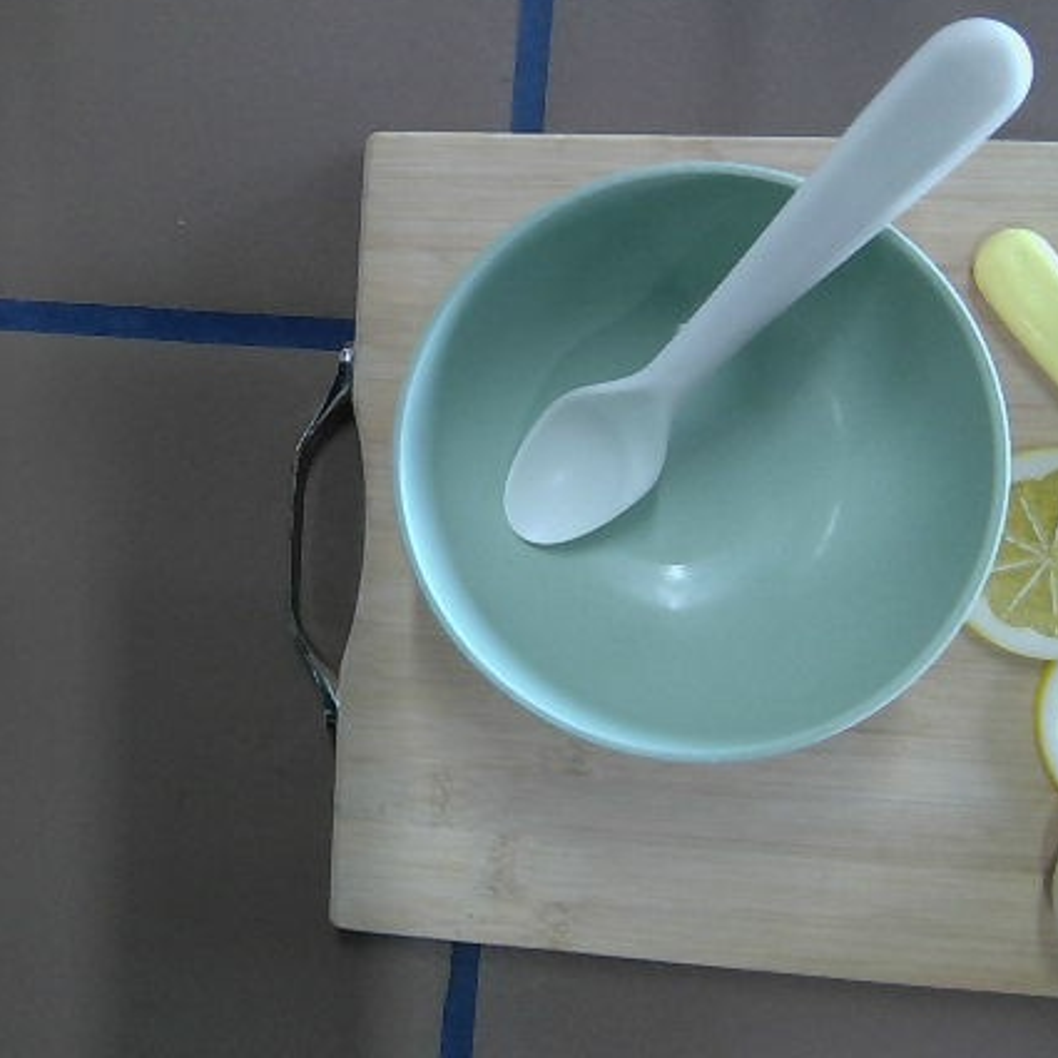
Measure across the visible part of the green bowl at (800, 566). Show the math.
Real size: about 13.5 cm
Edges: (434, 325), (970, 606)
Size in the image = sqrt((970 - 434)^2 + (606 - 325)^2) = 605 px
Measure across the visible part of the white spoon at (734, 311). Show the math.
Real size: about 16.1 cm
Edges: (515, 530), (1014, 32)
Size in the image = sqrt((1014 - 515)^2 + (530 - 32)^2) = 705 px
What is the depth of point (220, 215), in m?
0.360
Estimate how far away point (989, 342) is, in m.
0.324
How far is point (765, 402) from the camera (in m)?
0.303
